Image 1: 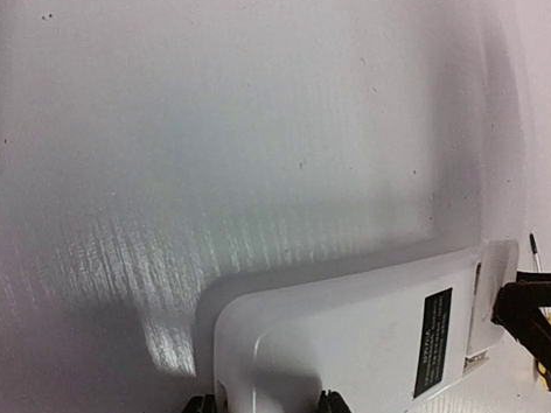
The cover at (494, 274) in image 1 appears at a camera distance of 14.3 cm.
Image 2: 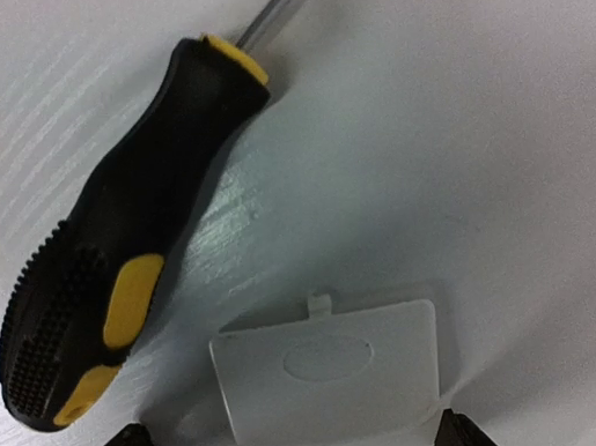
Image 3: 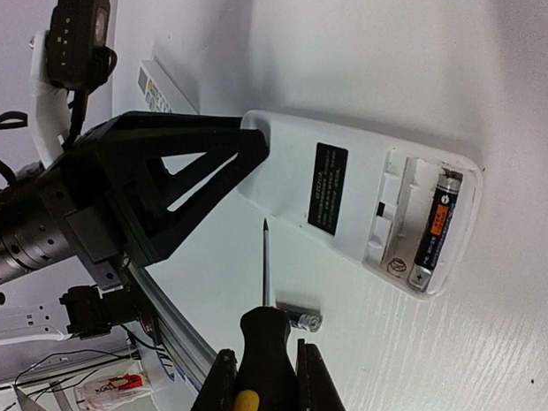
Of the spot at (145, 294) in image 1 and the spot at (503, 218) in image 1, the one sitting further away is the spot at (503, 218) in image 1.
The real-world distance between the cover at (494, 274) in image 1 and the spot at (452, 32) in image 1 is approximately 10.4 cm.
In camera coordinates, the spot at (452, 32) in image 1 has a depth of 15.0 cm.
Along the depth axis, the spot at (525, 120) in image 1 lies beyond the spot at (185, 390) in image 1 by 10.7 cm.
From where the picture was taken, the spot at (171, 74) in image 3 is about 28.5 cm away.
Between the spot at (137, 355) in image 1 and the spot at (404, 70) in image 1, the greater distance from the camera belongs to the spot at (404, 70) in image 1.
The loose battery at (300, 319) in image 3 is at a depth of 17.5 cm.
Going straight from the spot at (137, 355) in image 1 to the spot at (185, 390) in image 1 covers 1.7 cm.
